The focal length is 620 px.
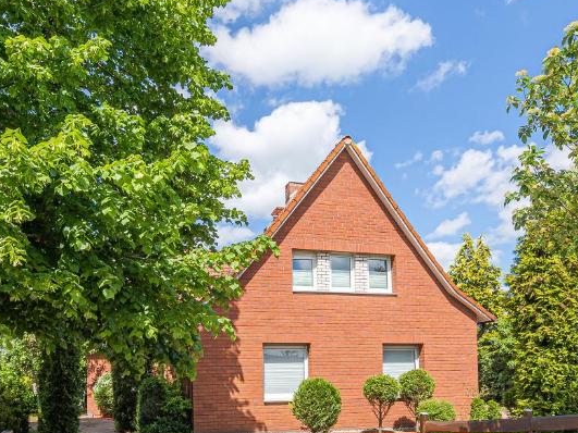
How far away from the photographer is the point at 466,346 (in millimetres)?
18376

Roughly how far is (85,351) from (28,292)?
101 inches

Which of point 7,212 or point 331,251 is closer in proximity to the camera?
point 7,212

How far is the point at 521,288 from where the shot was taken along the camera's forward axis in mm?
13386

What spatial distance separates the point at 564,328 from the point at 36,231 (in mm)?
10256

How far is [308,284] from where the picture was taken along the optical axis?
1709 centimetres

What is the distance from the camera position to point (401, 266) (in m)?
18.0

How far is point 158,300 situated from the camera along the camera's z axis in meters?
8.84

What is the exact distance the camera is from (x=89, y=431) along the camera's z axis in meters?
18.1

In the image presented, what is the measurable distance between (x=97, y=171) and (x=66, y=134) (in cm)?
54

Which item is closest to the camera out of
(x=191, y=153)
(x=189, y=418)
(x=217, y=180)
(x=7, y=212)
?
(x=7, y=212)

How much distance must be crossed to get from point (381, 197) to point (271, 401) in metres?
6.49

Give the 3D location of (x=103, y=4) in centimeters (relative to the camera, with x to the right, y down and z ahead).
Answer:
(-277, -317, 923)

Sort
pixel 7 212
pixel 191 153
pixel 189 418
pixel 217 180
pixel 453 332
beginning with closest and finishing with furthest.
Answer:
pixel 7 212 < pixel 191 153 < pixel 217 180 < pixel 189 418 < pixel 453 332

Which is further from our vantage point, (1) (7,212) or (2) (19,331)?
(2) (19,331)

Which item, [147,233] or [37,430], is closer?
[147,233]

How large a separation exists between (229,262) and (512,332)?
7172 millimetres

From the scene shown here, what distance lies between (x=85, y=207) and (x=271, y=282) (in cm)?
913

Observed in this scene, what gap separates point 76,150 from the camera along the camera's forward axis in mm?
7392

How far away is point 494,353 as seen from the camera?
19481mm

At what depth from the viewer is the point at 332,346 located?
55.2 ft

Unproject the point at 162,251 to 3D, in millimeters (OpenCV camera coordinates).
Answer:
(-1728, 481, 8503)

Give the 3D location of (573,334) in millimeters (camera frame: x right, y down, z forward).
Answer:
(5782, 2400, 12703)
